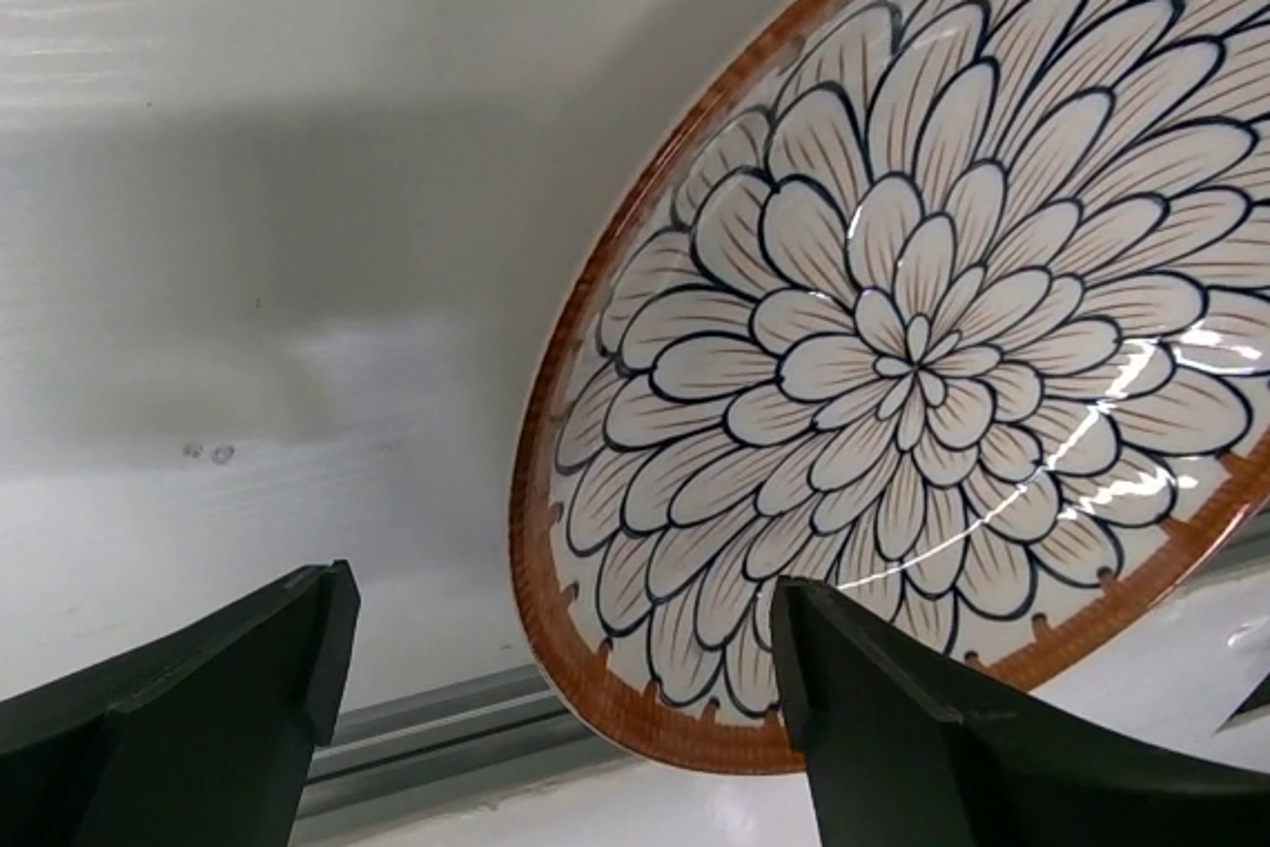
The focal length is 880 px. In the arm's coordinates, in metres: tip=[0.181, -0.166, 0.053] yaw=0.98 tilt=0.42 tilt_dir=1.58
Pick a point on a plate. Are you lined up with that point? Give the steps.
Plate: pixel (927, 335)
Spot straight below the gripper: (541, 557)
Offset right in the picture ≈ 0.097 m
Offset up in the picture ≈ 0.016 m
Picture right, in the arm's axes = (cos(yaw), sin(yaw)) = (cos(0.98), sin(0.98)) = (0.557, 0.830)
Picture up, in the arm's axes = (-sin(yaw), cos(yaw)) = (-0.830, 0.557)
Move = offset right × picture right + offset up × picture up = 0.097 × (0.557, 0.830) + 0.016 × (-0.830, 0.557) = (0.041, 0.089) m
Target = tip + move = (0.181, -0.166) + (0.041, 0.089) = (0.222, -0.077) m
Distance to move = √(0.041² + 0.089²) = 0.098 m
Lined up (within 0.02 m)? 0.098 ≥ 0.02, so no
